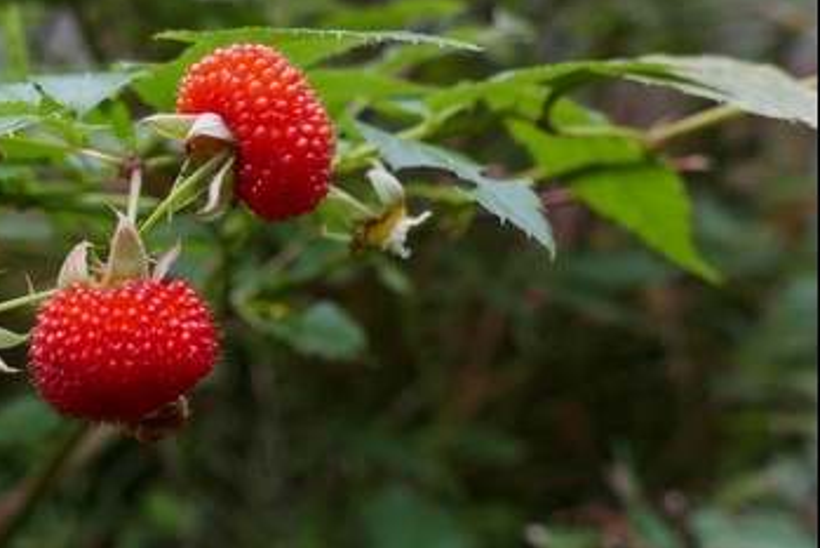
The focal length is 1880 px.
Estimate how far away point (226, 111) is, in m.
0.20
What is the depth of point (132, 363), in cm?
18.9
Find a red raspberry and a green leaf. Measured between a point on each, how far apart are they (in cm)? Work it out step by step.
Red raspberry: at (121, 349), depth ≈ 18.8 cm
Green leaf: at (280, 41), depth ≈ 20.3 cm
Offset in the image plane ≈ 3.7 cm
Depth offset = 20.3 − 18.8 = 1.5 cm
Distance = √(offset in the image plane² + depth offset²) = √(3.7² + 1.5²) = 4.0 cm
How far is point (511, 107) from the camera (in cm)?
25.5
